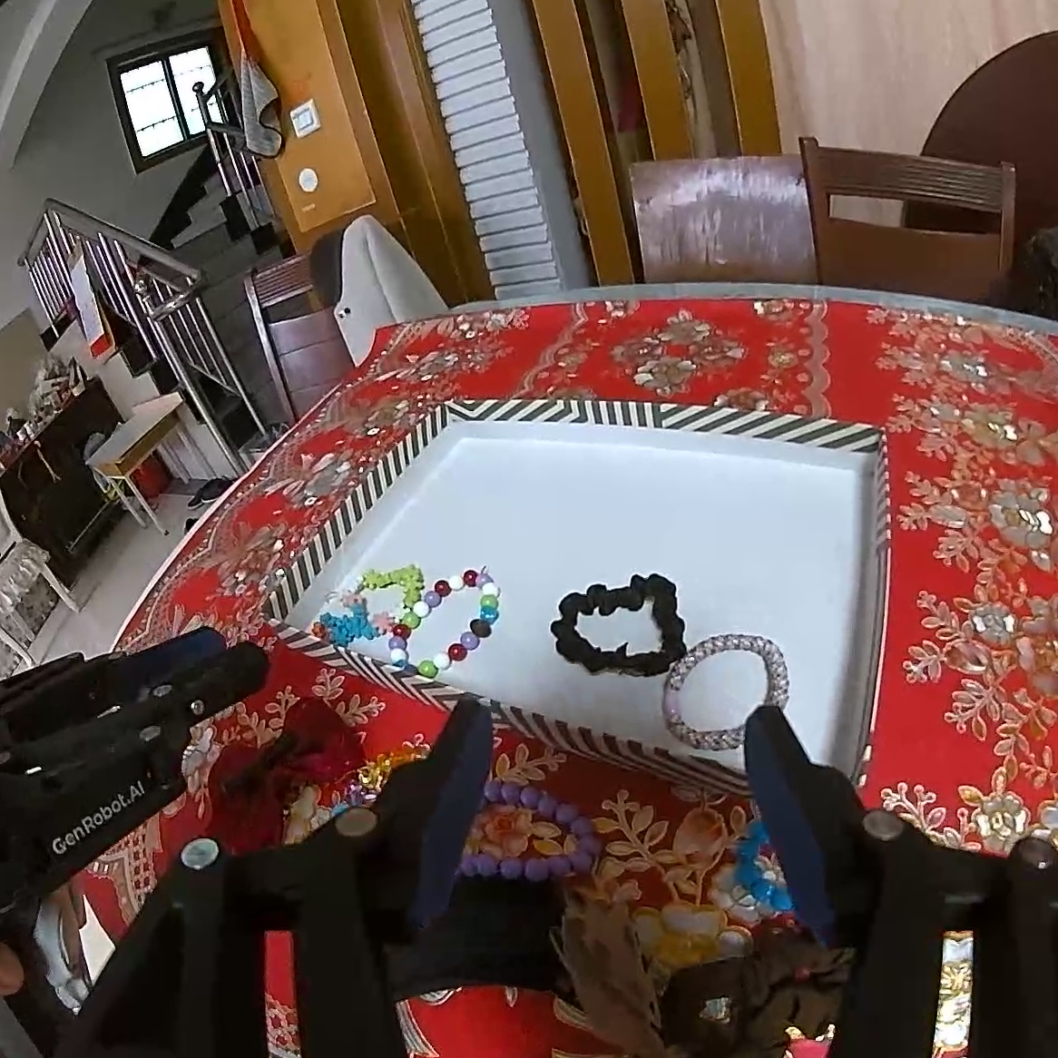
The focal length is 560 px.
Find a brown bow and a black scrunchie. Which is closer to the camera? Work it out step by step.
Brown bow: pixel (600, 956), depth ≈ 15.0 cm
Black scrunchie: pixel (655, 587), depth ≈ 27.8 cm
Comparison: 15.0 < 27.8
Closer to the camera: brown bow
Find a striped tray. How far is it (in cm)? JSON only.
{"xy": [685, 768], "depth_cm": 19.8}
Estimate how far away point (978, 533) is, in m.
0.28
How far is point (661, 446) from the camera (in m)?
0.38
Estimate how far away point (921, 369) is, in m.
0.41
